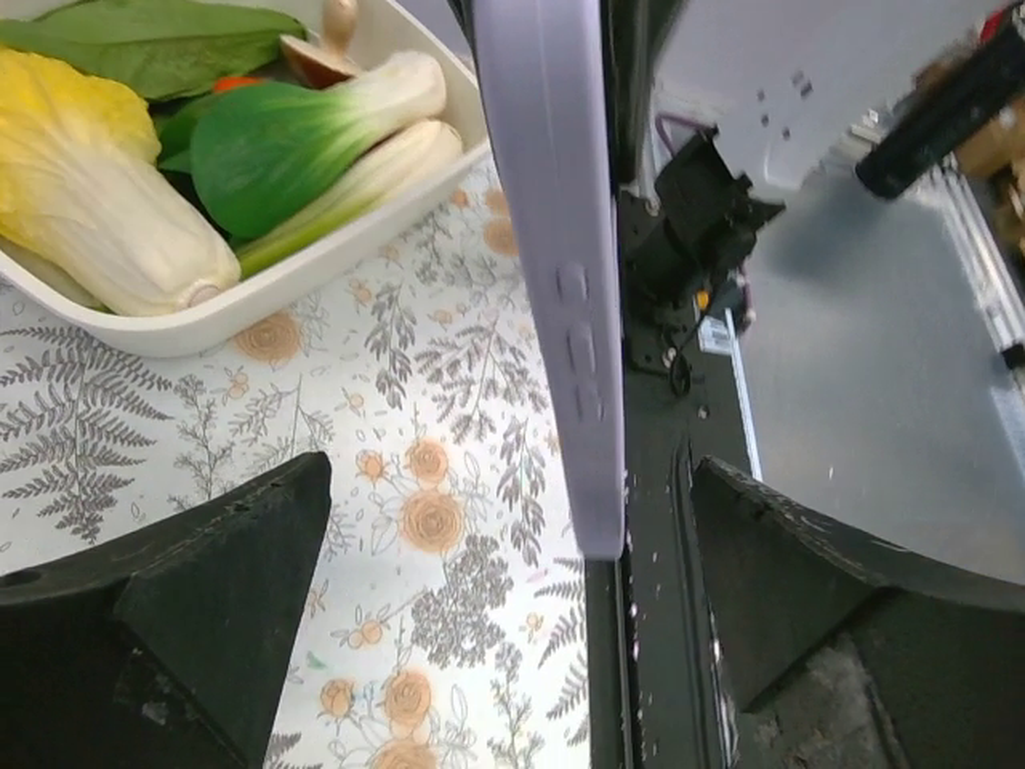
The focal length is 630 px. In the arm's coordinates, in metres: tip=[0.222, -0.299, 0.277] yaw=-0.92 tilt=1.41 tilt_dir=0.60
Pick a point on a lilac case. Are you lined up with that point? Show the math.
Lilac case: pixel (538, 47)
Going straight down, the gripper lands at: (373, 639)
Error right in the picture ~ -0.028 m (measured parallel to the ground, though from here the point appears right of the landing spot)
Error up in the picture ~ -0.001 m
Picture right, in the arm's axes = (cos(yaw), sin(yaw)) = (cos(-0.92), sin(-0.92)) = (0.606, -0.796)
Picture up, in the arm's axes = (-sin(yaw), cos(yaw)) = (0.796, 0.606)
Move = error right * picture right + error up * picture up = -0.028 * (0.606, -0.796) + (-0.001) * (0.796, 0.606) = (-0.018, 0.022) m
Goal = tip + move = (0.222, -0.299) + (-0.018, 0.022) = (0.204, -0.277) m
Length of the move = sqrt((-0.018)**2 + 0.022**2) = 0.028 m
Lined up (within 0.02 m)? 0.028 >= 0.02, so no
